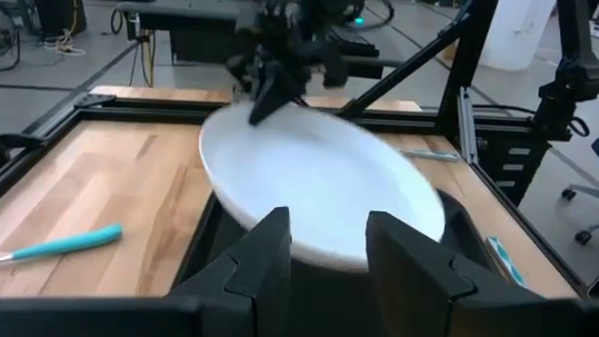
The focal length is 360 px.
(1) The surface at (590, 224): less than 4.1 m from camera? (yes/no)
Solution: Yes
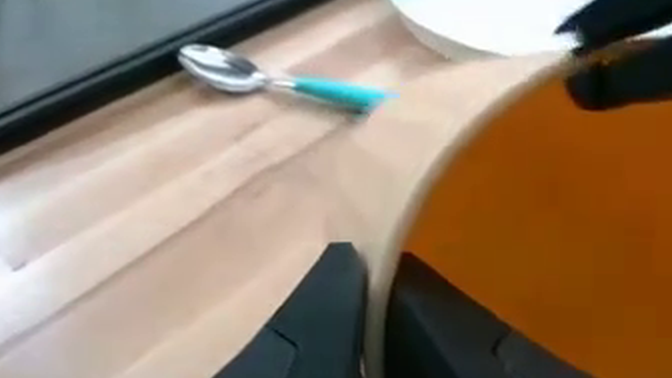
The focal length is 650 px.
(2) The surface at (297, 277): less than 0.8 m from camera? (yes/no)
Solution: Yes
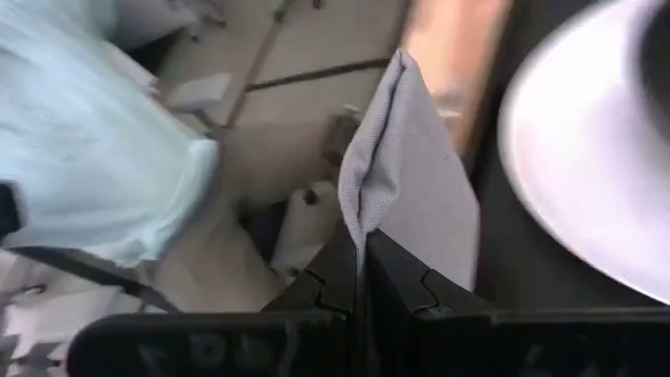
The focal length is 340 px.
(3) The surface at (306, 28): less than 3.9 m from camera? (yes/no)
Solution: Yes
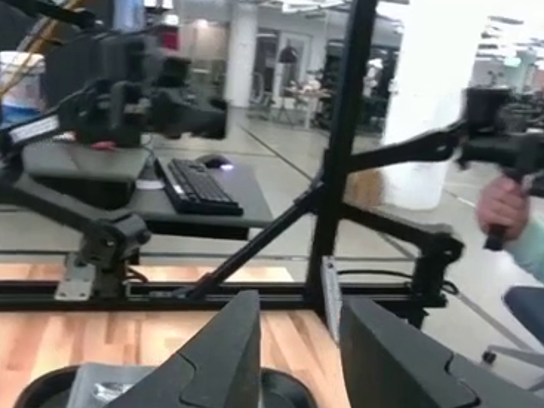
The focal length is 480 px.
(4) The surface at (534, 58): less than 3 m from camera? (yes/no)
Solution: No
